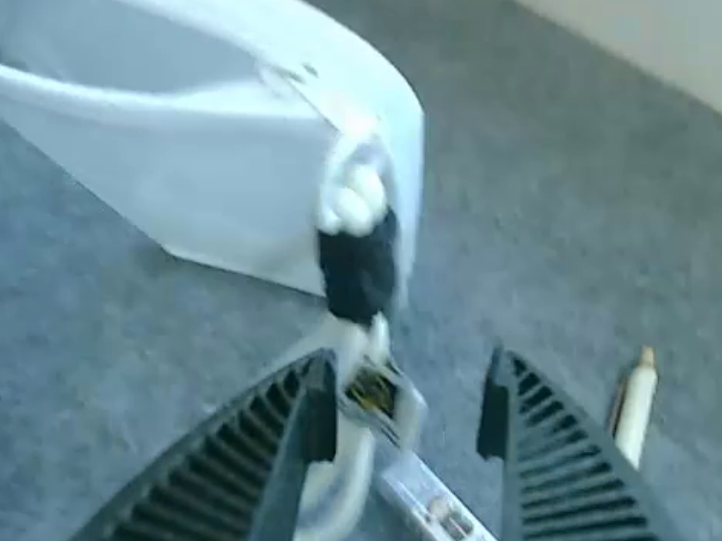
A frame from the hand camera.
**i need the depth for the spot at pixel (502, 85)
Answer in metres. Just the number.**
0.465

**If you measured from the camera, would the spot at pixel (48, 252) or the spot at pixel (258, 488) be closer?**
spot at pixel (258, 488)

**When you look at this picture and think about how far things are from the camera, which would you say is nearer, the spot at pixel (629, 51) or the spot at pixel (721, 353)?**
spot at pixel (721, 353)

**i need the depth for the spot at pixel (635, 436)
Answer in metres. Just the number.**
0.275

**Let me know the depth of the spot at pixel (561, 48). Answer in metres. Just the number.**
0.504

**If you measured straight from the spot at pixel (502, 85) to the spot at pixel (721, 353) with a ruler, what would you get in metres? Just the number.**
0.233

